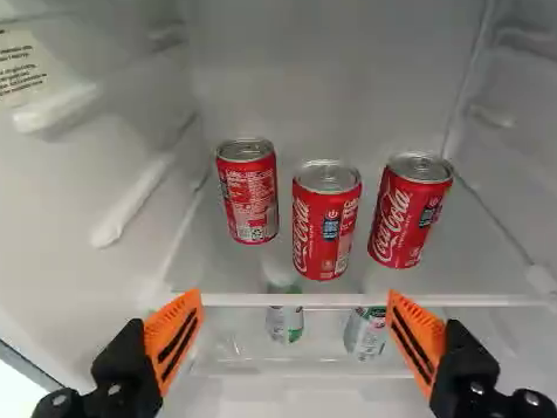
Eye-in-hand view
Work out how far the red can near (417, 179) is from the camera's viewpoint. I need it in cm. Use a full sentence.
The camera sees the red can near (417, 179) at a depth of 22.4 centimetres.
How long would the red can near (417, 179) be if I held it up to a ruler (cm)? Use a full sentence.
From one end to the other, the red can near (417, 179) is roughly 11.1 centimetres.
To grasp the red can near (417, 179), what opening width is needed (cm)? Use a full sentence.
In reality, the red can near (417, 179) is 5.4 centimetres wide.
